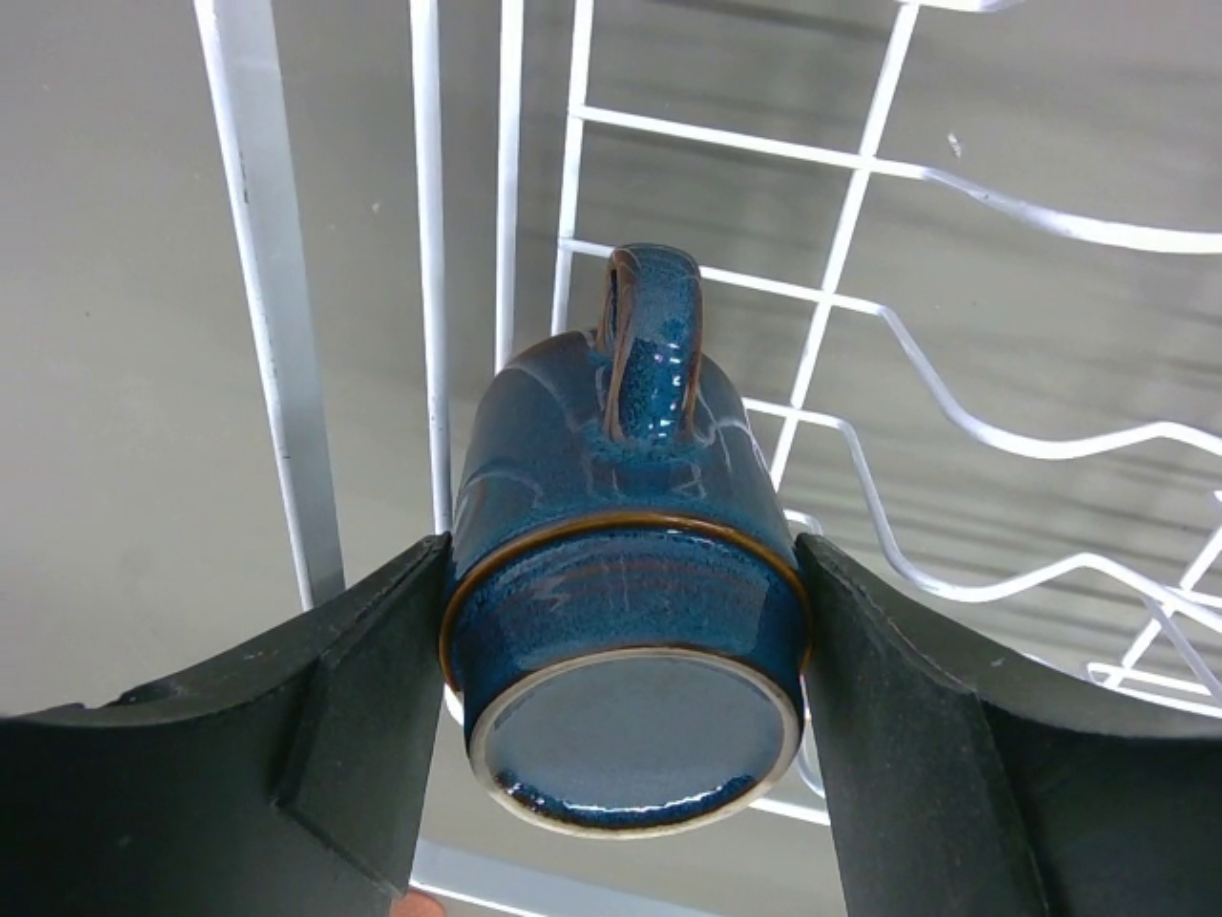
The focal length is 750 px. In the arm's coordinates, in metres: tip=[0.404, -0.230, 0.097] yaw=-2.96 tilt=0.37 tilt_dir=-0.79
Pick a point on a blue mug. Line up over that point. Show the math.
Blue mug: pixel (621, 554)
Spot straight below the gripper: (625, 555)
Offset right in the image ≈ 0.007 m
Offset up in the image ≈ 0.027 m
Image right, in the arm's axes = (cos(yaw), sin(yaw)) = (cos(-2.96), sin(-2.96)) = (-0.984, -0.181)
Image up, in the arm's axes = (-sin(yaw), cos(yaw)) = (0.181, -0.984)
Move = offset right × image right + offset up × image up = 0.007 × (-0.984, -0.181) + 0.027 × (0.181, -0.984) = (-0.002, -0.028) m
Goal = tip + move = (0.404, -0.230) + (-0.002, -0.028) = (0.402, -0.258) m
Length of the move = √((-0.002)² + (-0.028)²) = 0.028 m
Already lined up (within 0.02 m)? 0.028 ≥ 0.02, so no
